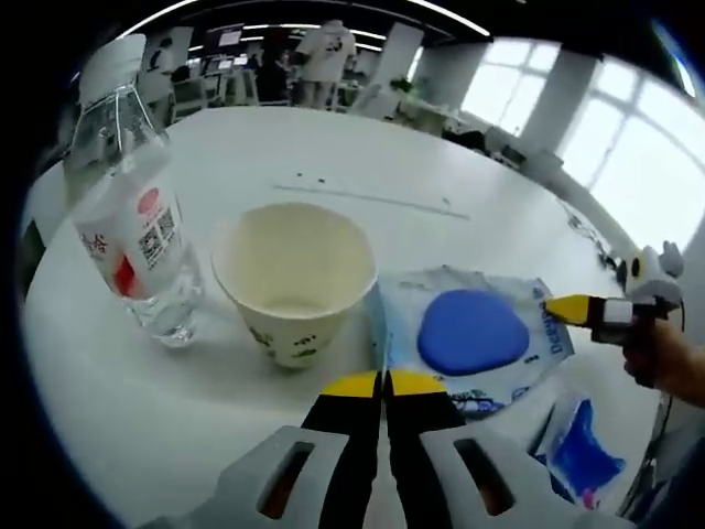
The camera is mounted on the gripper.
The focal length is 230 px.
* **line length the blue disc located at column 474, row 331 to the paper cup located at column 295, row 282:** 14 cm
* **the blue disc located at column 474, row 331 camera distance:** 17 cm
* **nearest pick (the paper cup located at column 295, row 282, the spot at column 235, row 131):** The paper cup located at column 295, row 282
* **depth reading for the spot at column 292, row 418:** 11 cm
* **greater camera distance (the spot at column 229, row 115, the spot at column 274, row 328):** The spot at column 229, row 115
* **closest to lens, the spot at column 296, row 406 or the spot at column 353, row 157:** The spot at column 296, row 406
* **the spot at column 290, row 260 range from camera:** 12 cm
